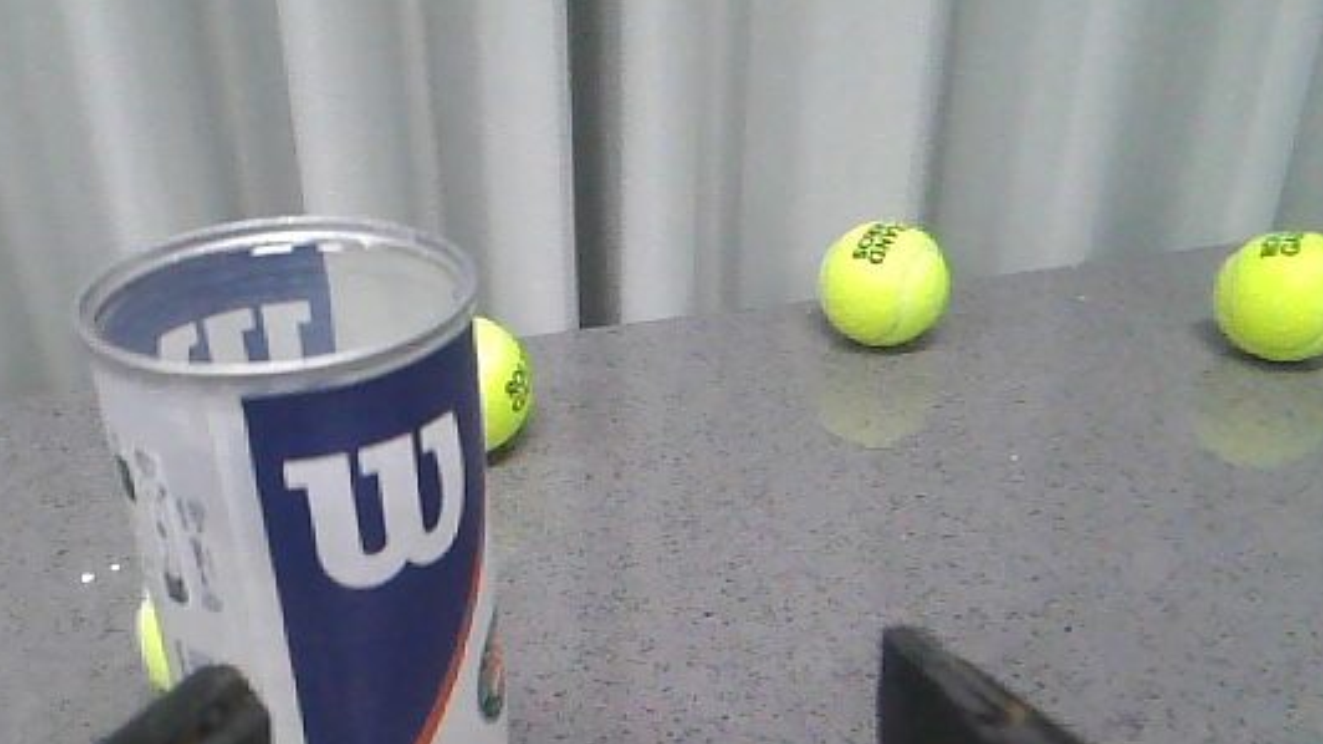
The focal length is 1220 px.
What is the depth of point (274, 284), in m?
0.27
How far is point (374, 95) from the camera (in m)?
0.63
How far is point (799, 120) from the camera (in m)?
0.70
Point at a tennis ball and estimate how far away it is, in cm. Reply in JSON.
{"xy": [1289, 294], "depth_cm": 60.3}
